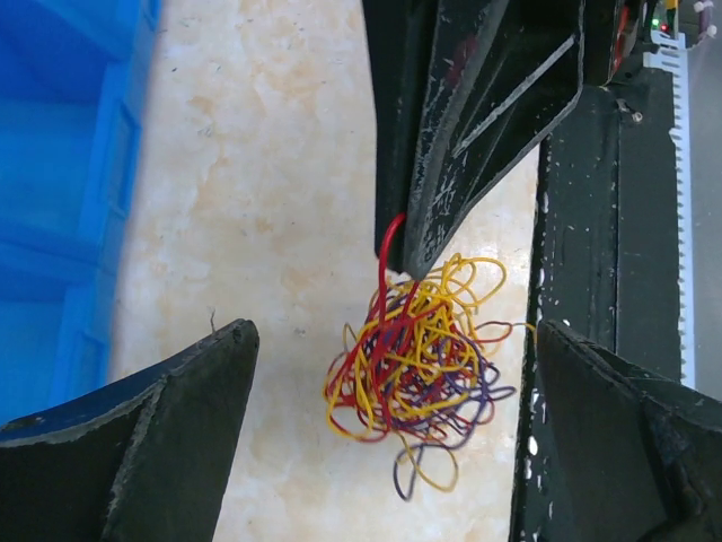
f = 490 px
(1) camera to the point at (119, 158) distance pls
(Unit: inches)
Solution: Estimated at 12.9 inches.
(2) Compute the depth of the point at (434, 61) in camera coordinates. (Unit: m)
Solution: Approximately 0.109 metres.
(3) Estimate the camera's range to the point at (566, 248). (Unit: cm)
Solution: It's 37.8 centimetres away.
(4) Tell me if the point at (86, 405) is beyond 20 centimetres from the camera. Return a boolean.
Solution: False
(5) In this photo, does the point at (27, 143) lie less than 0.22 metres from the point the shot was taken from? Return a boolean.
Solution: False
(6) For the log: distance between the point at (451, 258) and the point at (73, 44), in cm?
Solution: Around 28.8 centimetres.
